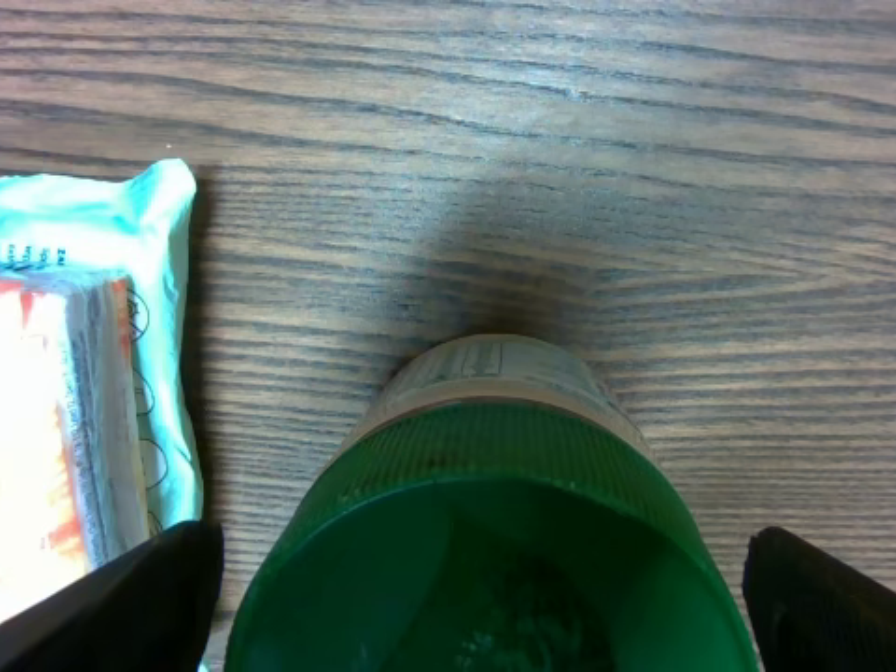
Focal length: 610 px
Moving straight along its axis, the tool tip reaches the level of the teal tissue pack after 1.9 cm.
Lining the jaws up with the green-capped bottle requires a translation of 0.1 cm right and 1.7 cm up.
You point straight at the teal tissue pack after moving 8.0 cm left and 2.1 cm up.
